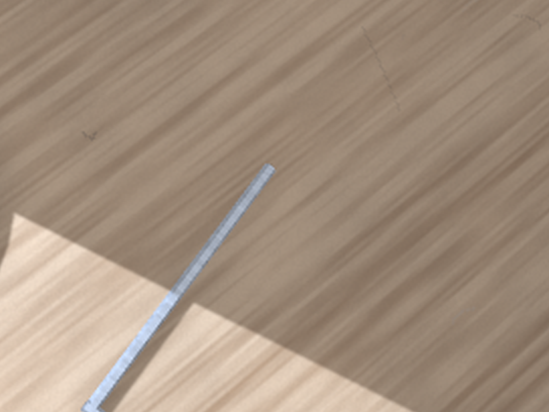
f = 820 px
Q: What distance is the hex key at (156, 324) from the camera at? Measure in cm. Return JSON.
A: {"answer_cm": 20.6}
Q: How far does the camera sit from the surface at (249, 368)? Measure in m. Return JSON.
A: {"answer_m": 0.215}
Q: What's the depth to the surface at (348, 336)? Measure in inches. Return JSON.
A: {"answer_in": 8.9}
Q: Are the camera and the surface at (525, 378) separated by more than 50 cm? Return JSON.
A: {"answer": false}
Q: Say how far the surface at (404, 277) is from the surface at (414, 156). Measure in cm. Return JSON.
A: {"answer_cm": 3.4}
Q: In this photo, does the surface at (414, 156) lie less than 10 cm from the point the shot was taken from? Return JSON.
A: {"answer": false}
